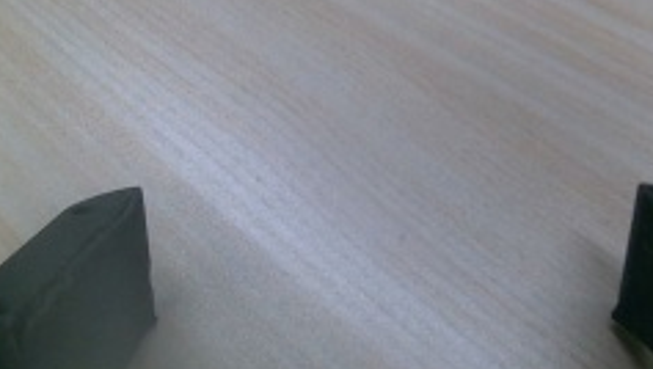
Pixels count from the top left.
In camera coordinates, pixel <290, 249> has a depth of 0.11 m.
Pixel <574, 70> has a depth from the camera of 0.13 m.
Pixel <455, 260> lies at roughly 0.11 m from the camera.
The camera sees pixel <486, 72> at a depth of 0.13 m.
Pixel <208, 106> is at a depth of 0.12 m.
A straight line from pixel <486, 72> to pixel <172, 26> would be 0.07 m long.
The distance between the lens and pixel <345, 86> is 0.12 m.
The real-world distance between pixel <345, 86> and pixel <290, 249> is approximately 0.04 m.
